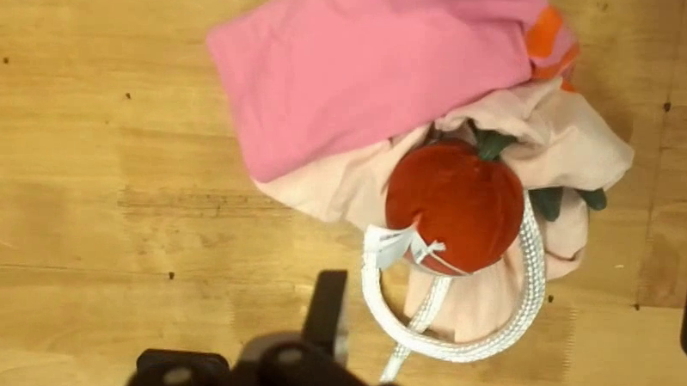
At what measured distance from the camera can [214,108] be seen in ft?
1.545

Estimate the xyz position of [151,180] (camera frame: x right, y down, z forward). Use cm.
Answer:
(-14.5, -1.0, 49.6)

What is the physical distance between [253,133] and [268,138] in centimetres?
1.1

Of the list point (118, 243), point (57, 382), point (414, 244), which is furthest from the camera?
point (57, 382)

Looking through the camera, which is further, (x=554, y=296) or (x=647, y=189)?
(x=554, y=296)

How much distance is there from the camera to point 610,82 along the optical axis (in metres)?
0.417

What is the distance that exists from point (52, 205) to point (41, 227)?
0.075ft

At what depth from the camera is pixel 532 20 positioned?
0.303 m

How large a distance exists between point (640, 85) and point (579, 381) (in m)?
0.234

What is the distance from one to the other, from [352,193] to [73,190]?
245 millimetres

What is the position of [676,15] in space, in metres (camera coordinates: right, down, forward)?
(0.218, -0.117, 0.398)

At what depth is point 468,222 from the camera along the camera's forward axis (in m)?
0.319

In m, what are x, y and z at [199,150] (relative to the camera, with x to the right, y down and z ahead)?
(-0.106, -0.031, 0.482)

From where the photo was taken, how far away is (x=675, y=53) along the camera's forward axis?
1.326 feet

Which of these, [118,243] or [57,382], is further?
[57,382]

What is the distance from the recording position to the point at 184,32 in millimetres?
459

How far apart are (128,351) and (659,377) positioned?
43.2 cm

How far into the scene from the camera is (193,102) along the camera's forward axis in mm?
472

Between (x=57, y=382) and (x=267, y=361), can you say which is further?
(x=57, y=382)

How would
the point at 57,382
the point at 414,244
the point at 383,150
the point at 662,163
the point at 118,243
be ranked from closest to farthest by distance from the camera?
the point at 414,244 → the point at 383,150 → the point at 662,163 → the point at 118,243 → the point at 57,382

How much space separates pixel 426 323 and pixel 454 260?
16.6 centimetres

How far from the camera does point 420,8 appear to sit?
0.328m

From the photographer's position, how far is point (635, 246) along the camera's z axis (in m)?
0.445
